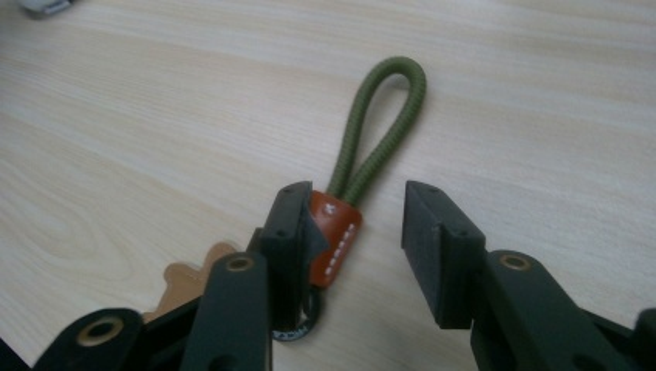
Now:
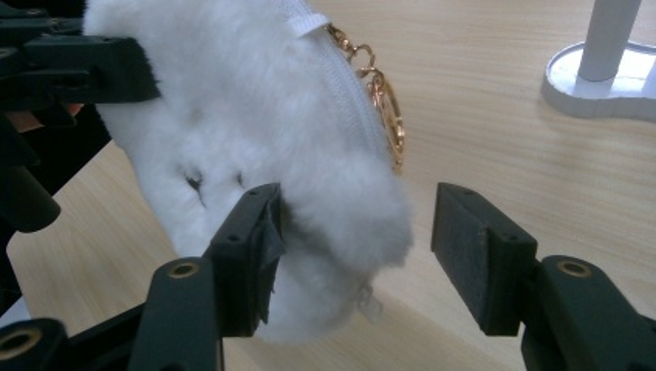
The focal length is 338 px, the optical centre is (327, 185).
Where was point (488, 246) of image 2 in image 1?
on the gripper
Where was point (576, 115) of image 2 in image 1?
out of view
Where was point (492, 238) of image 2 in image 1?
on the gripper
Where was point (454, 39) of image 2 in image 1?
out of view
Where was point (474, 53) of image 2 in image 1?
out of view
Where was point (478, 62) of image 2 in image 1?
out of view
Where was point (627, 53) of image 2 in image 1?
out of view
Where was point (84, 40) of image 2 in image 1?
moved
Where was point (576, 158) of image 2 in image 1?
out of view
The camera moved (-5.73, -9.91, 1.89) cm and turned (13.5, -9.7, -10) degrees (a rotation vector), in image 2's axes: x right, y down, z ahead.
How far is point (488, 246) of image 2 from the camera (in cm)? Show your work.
Match in image 1: it moves with the camera, so can't triangulate
Estimated depth ≈ 7.4 cm
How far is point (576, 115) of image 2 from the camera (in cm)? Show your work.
Match in image 1: out of view, so can't triangulate
Estimated depth ≈ 21.2 cm
